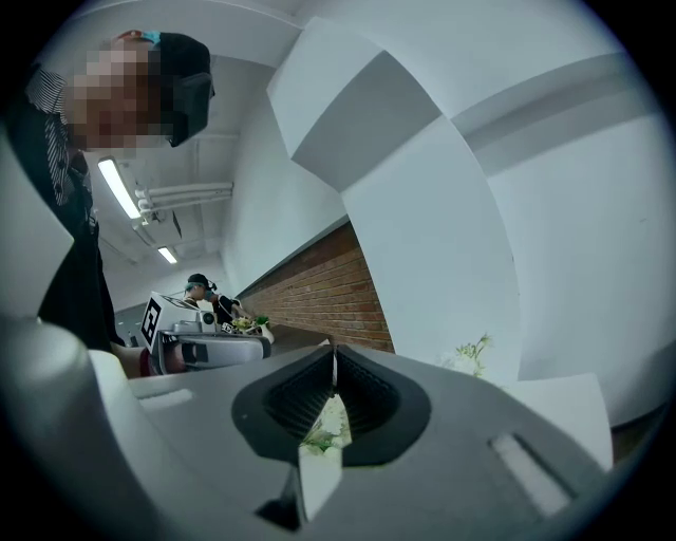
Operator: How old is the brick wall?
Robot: Can't tell from the photo.
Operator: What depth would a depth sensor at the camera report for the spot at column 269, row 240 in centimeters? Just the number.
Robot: 120.8
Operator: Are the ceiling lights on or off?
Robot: They are on.
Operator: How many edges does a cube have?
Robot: A cube has twelve edges.
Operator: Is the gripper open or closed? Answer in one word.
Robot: Closed
